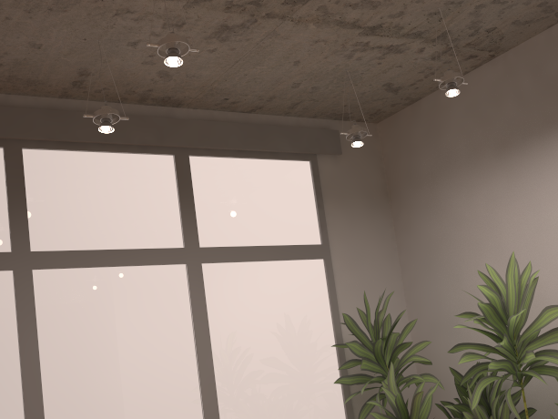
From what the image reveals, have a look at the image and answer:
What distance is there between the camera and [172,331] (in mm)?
4725

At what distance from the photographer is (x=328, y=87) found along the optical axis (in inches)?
202

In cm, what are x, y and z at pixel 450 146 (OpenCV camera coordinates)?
(113, -42, 533)

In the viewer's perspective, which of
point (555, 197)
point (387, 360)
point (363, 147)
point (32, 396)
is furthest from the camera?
point (363, 147)

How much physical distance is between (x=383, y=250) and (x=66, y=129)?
2342 mm

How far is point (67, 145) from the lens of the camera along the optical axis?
4.69 metres

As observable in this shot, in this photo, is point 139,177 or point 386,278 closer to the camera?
point 139,177

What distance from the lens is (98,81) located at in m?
4.58

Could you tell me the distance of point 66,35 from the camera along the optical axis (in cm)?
398

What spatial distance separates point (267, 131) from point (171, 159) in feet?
2.39

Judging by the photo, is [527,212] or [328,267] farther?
[328,267]

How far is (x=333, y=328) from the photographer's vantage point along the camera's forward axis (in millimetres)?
5316

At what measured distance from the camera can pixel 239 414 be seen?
481 centimetres

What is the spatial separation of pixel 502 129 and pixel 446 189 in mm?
604

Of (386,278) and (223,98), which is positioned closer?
(223,98)

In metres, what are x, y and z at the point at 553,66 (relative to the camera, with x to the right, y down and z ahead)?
(1.57, -0.81, 4.61)

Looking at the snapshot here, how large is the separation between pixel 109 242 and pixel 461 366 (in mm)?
2396

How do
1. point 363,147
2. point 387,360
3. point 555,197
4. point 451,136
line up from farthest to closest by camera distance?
point 363,147 → point 451,136 → point 387,360 → point 555,197

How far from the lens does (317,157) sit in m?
5.62

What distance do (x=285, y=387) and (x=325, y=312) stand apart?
23.3 inches

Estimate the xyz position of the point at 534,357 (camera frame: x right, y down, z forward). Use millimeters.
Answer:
(1176, 680, 3638)

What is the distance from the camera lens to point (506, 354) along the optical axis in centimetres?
408

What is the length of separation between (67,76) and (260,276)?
1.68 meters
